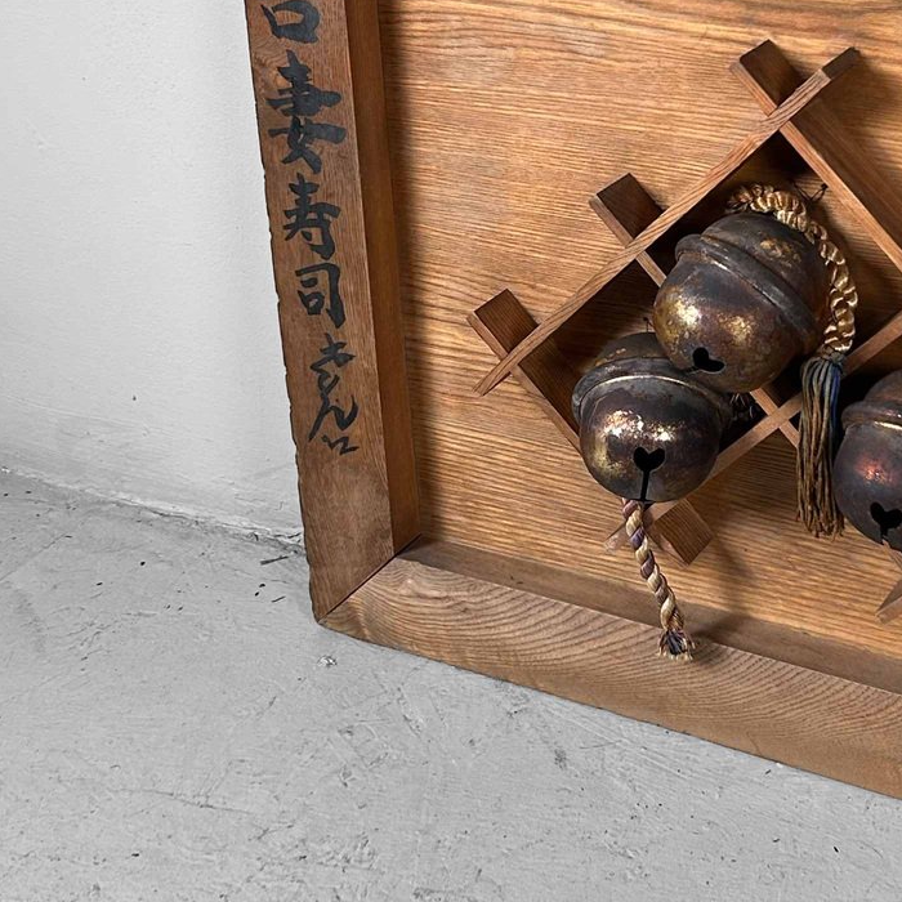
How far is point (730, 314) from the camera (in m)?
0.830
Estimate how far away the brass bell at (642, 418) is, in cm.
87.3
